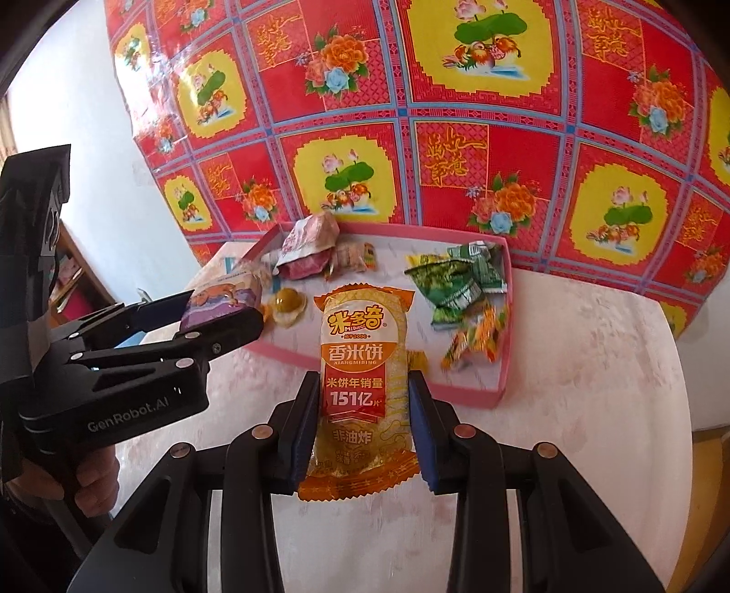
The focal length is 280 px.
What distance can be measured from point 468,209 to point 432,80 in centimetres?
12.9

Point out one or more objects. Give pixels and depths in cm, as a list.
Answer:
- rice-cracker pack (363, 365): 11.2 cm

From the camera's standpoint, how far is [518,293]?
0.242 meters

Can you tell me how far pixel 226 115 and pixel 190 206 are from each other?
0.628ft

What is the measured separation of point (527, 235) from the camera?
243 mm

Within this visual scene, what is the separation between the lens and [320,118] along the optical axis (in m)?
0.226

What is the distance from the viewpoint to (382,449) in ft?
0.320

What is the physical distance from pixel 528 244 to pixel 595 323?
10.7cm

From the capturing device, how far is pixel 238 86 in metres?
0.209

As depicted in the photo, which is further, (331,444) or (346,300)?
(346,300)

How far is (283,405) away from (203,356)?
0.044 metres

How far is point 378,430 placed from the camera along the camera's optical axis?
0.326 ft

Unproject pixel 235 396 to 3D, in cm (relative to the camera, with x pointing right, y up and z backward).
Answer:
(-11.2, -7.8, -21.3)

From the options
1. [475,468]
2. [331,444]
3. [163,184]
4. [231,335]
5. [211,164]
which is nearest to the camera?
[475,468]

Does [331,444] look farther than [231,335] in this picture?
No

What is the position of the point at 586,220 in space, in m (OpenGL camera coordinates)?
(0.211, 0.082, -0.198)

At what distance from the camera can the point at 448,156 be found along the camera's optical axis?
21.8 cm

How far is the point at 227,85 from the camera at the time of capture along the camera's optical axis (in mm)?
207
